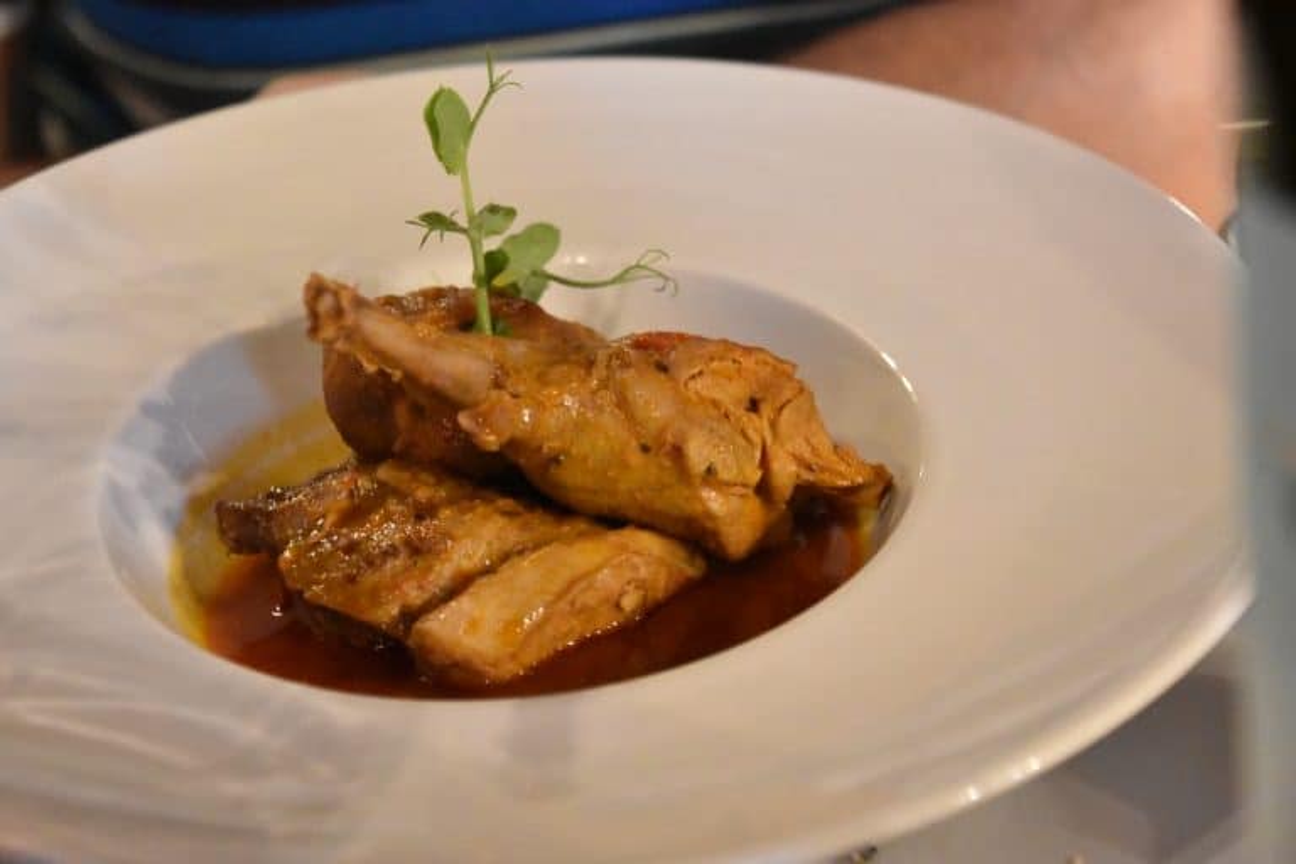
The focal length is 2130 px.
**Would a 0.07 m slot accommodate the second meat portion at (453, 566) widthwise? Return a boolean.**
true

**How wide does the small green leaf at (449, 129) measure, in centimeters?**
approx. 0.9 cm

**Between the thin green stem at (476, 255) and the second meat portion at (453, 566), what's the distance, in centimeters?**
approx. 6.7 cm

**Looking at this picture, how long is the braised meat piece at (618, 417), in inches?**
approx. 4.4 in

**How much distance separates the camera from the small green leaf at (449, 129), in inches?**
approx. 16.9 in

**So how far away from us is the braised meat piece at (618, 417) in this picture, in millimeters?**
approx. 402 mm

